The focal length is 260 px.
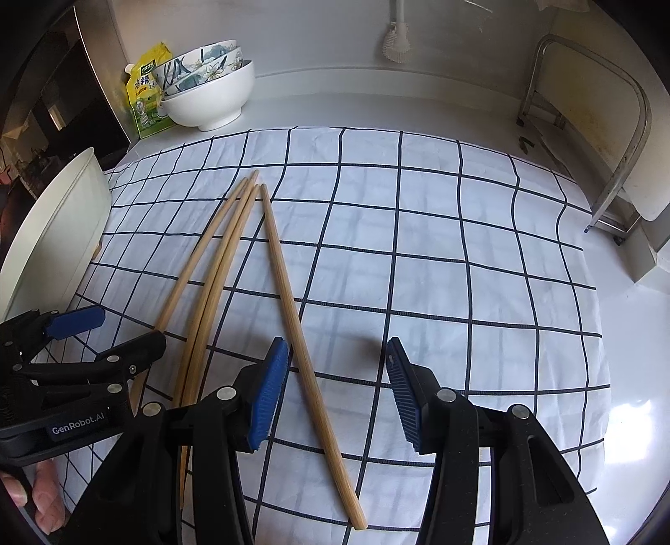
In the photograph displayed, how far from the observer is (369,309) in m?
0.138

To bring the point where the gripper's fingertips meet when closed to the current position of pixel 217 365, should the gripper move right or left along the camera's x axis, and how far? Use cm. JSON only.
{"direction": "left", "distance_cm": 6.8}

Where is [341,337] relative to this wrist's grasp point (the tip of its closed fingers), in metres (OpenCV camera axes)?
(0.002, -0.010, 0.003)

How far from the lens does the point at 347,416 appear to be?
0.113m

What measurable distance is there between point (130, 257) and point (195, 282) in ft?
0.307

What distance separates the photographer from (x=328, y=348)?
130mm

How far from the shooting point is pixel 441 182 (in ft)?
0.559

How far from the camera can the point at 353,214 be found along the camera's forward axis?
17.1cm

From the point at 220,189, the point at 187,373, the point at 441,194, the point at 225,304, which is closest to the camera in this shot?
the point at 187,373

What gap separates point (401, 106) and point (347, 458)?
0.357 m

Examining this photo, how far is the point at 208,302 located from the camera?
14.3 cm

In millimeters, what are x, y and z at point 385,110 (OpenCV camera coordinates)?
(59, -213, 257)

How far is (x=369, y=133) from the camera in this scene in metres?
0.176

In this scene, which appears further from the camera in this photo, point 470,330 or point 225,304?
point 225,304

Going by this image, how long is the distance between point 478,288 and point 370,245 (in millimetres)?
71

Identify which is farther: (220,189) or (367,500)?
(220,189)

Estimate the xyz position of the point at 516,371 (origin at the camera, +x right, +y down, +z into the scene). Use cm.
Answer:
(10.0, 4.7, 11.1)

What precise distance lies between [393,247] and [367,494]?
14.0 cm

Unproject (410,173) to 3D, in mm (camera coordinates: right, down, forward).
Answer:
(56, -85, 175)

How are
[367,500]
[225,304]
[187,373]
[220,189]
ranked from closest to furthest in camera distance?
[367,500]
[187,373]
[225,304]
[220,189]

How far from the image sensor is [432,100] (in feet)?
0.895

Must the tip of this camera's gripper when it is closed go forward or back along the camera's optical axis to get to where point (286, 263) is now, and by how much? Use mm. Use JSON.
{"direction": "forward", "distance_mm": 28}

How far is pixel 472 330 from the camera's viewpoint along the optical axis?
0.125 metres

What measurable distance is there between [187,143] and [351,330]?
270 millimetres

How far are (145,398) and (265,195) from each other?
0.555ft

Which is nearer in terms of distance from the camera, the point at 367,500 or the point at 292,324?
the point at 367,500

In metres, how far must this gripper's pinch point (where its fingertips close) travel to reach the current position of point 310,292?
0.040
